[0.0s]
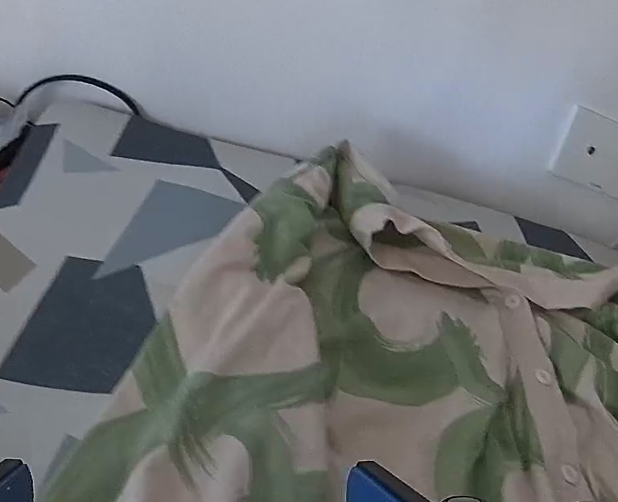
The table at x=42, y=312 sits 38 centimetres from the camera.
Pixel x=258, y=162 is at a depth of 64 centimetres.
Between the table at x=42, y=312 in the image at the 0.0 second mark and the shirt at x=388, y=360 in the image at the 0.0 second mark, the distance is 24 centimetres.
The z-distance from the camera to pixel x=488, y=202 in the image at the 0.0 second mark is 72 centimetres.
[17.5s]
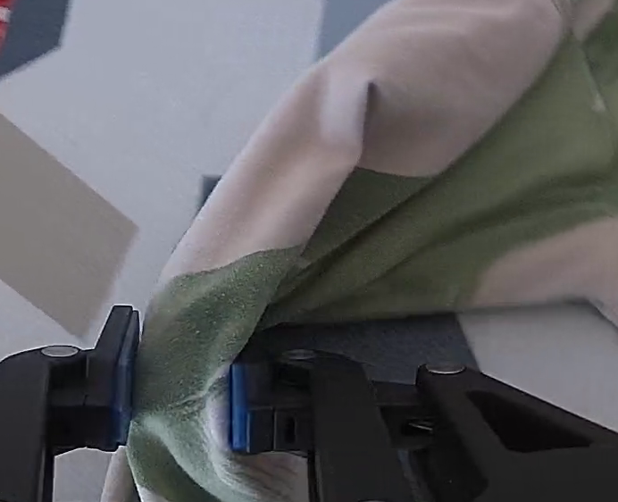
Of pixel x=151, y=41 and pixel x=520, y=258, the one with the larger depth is pixel x=151, y=41.
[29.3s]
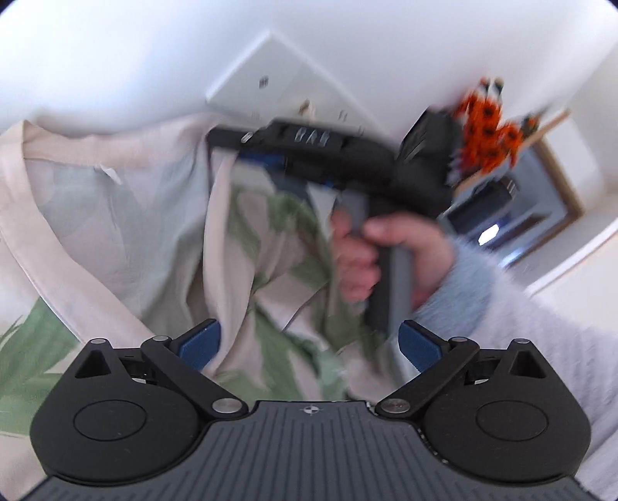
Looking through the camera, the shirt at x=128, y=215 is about 19 centimetres away.
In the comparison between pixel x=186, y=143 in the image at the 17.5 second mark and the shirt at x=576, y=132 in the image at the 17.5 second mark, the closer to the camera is the shirt at x=576, y=132 in the image at the 17.5 second mark.
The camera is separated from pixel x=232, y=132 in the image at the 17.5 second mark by 22 centimetres.
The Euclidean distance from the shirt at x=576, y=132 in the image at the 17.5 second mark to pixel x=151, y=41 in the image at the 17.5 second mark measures 16 centimetres.
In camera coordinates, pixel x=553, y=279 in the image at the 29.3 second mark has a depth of 224 centimetres.
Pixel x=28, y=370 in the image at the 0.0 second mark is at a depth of 33 centimetres.
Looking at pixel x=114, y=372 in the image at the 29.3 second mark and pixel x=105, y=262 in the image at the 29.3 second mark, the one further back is pixel x=105, y=262 in the image at the 29.3 second mark.
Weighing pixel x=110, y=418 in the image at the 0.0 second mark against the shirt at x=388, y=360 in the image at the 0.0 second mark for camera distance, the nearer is pixel x=110, y=418 in the image at the 0.0 second mark.
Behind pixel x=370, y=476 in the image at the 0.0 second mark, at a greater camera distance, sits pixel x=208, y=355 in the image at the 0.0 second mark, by 23 centimetres.
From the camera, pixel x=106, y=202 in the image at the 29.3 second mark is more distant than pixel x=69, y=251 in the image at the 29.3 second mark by 4 centimetres.
